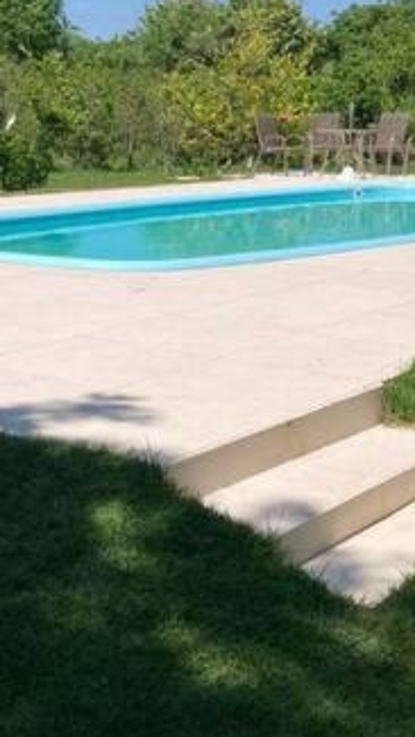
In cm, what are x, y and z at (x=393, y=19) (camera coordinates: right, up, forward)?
(583, 1095, 3752)

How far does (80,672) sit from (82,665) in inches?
1.0

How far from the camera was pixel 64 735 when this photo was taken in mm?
2336

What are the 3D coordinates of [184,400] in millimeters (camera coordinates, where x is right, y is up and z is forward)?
(-81, -113, 4267)

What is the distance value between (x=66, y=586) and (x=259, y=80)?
17135mm

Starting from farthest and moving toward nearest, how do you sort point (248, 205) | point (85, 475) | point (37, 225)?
point (248, 205)
point (37, 225)
point (85, 475)

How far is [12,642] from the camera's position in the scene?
265 cm

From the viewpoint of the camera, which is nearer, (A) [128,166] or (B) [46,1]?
(A) [128,166]

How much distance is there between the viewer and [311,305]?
6451mm

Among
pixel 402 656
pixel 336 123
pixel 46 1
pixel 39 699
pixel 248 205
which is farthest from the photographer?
pixel 46 1

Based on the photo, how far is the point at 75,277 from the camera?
7352 mm

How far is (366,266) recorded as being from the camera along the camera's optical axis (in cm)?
815

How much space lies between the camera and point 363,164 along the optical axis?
18.5 meters

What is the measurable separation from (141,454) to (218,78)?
1630cm

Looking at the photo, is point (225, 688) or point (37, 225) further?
point (37, 225)

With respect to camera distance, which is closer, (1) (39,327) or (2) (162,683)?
(2) (162,683)

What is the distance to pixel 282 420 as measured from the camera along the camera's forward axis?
3.97 metres

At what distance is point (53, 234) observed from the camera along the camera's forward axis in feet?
38.6

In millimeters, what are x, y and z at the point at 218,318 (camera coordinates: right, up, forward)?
(56, 249, 5969)

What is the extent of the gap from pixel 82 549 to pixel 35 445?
64cm

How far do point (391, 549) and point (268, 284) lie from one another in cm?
379

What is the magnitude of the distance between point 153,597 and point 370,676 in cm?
55

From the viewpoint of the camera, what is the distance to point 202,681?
2617 mm
